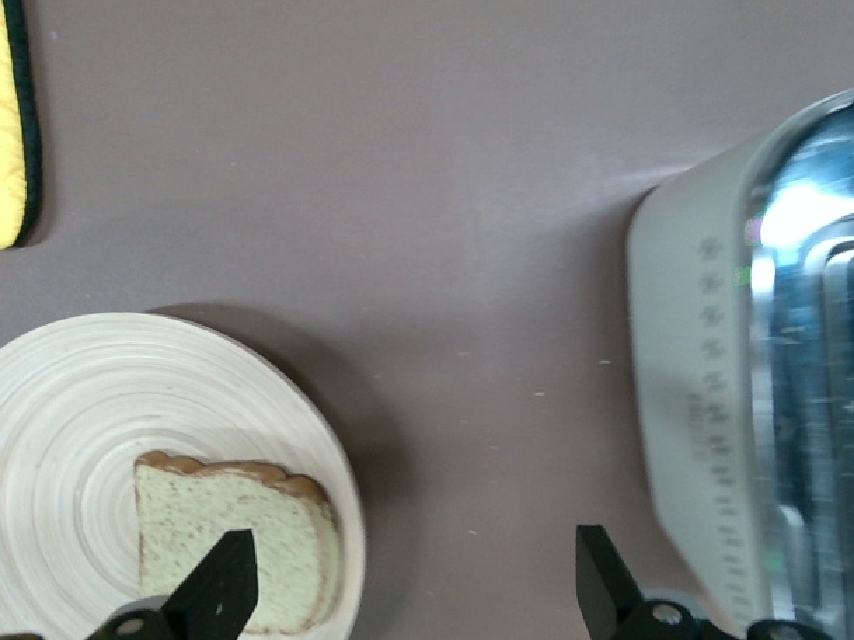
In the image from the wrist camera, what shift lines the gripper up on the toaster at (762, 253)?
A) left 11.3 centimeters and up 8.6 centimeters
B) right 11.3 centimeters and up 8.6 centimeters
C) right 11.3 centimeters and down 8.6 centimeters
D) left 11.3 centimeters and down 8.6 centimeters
B

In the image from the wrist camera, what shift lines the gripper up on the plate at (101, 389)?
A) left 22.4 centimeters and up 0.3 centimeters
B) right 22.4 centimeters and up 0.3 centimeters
A

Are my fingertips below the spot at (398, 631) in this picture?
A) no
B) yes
A

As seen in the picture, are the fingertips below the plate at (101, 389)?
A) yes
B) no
A

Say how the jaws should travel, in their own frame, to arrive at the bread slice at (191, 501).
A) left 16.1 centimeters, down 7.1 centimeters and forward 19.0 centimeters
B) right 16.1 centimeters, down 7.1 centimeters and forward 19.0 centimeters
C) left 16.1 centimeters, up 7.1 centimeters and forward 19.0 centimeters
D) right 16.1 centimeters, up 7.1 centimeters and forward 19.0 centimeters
A

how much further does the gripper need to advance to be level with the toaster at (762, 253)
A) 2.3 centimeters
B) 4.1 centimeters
A

